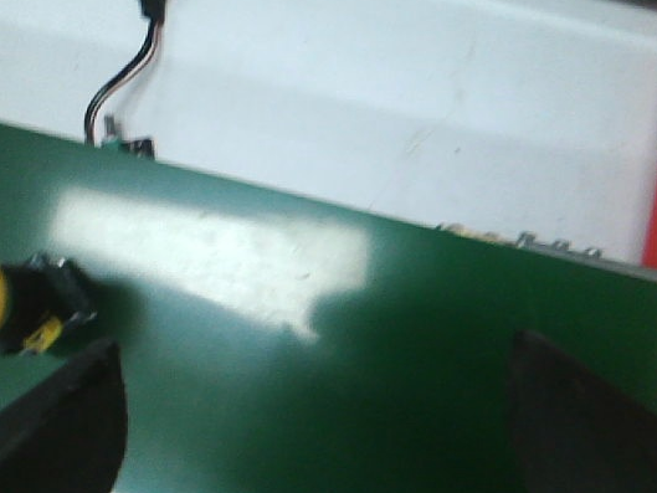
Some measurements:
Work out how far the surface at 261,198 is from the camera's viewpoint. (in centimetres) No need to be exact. 27 centimetres
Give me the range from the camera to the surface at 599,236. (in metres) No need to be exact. 0.33 metres
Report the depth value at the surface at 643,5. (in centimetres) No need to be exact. 35 centimetres
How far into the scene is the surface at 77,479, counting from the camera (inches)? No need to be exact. 4 inches
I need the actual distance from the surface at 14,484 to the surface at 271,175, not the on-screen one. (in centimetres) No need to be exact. 27 centimetres
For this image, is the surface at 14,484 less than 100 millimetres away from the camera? yes
